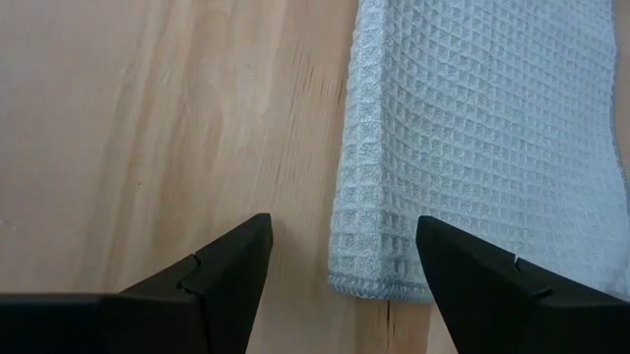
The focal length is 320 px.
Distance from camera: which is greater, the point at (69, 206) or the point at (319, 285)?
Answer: the point at (319, 285)
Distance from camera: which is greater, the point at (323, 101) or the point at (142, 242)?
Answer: the point at (323, 101)
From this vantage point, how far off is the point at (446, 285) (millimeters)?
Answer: 87 millimetres
